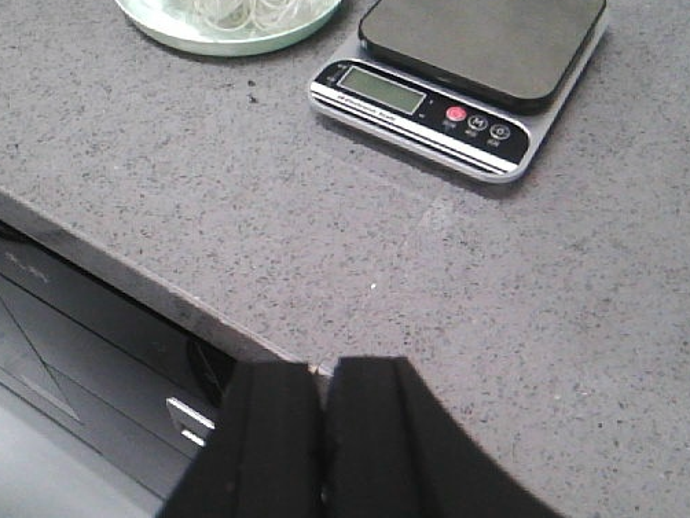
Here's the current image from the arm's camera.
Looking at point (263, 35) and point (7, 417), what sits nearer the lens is point (263, 35).
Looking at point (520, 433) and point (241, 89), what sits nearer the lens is point (520, 433).
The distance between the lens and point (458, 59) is 43.1 cm.
